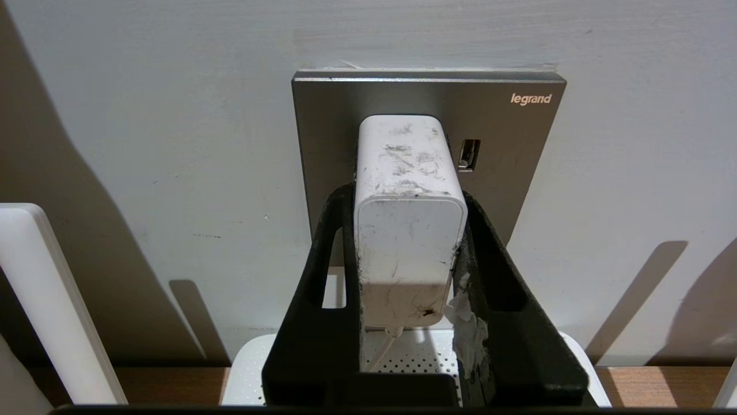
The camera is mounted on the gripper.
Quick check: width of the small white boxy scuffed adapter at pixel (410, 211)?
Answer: 3.1 cm
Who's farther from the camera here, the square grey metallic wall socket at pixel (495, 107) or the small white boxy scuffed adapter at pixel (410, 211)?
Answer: the square grey metallic wall socket
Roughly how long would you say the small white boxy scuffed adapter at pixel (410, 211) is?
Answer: 7.0 cm
